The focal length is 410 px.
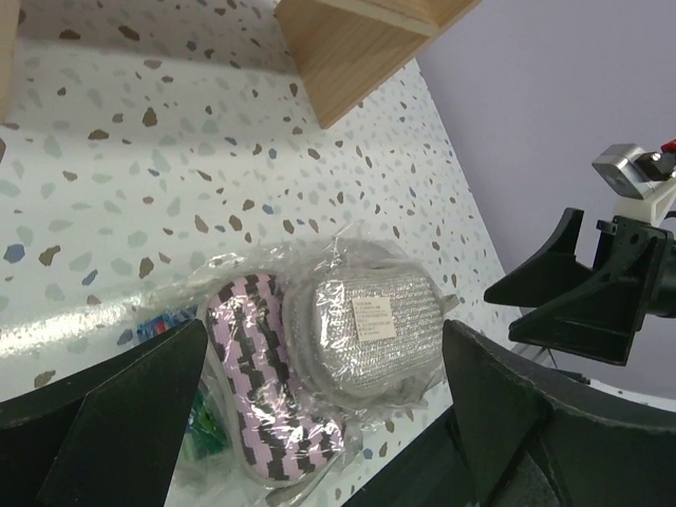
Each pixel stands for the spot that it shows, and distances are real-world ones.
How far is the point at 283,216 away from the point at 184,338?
0.380m

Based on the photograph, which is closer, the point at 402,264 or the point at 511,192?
the point at 402,264

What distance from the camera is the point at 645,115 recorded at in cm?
65.4

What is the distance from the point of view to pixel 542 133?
2.507 feet

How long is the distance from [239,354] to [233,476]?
0.522 feet

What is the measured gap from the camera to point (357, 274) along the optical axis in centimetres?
30.1

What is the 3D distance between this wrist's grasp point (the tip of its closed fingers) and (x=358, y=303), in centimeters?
13.8

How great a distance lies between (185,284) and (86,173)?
0.430 ft

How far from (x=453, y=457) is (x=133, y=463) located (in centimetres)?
54.9

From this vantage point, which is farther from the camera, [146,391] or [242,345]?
[242,345]

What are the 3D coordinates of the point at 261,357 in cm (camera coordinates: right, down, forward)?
(-5.8, 7.0, 28.8)

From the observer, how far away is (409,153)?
735 millimetres

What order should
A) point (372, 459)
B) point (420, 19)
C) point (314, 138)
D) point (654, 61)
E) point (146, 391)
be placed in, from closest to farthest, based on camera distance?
point (146, 391) → point (420, 19) → point (372, 459) → point (314, 138) → point (654, 61)

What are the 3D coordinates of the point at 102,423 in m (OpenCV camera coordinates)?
(-0.050, 0.034, 0.084)

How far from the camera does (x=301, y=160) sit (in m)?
0.551

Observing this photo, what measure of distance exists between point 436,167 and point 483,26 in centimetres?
29.2

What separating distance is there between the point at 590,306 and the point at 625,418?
0.273m

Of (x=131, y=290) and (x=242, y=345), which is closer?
(x=242, y=345)

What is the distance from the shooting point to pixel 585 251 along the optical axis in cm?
75.6

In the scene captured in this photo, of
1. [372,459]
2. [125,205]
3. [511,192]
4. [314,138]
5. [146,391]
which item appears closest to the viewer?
[146,391]

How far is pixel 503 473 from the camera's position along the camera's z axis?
0.093 meters

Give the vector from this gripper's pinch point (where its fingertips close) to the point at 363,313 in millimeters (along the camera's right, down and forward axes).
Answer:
(21, 15, 138)

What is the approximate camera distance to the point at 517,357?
103mm

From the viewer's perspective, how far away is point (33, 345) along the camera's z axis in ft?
0.991

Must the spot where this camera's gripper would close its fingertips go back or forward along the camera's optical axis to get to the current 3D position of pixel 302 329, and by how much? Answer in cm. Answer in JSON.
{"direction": "forward", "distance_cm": 12.9}

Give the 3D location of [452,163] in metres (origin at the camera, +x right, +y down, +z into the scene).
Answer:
(0.219, -0.191, 0.836)

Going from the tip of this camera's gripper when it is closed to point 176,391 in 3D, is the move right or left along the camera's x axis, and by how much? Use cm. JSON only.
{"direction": "left", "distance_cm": 4.2}
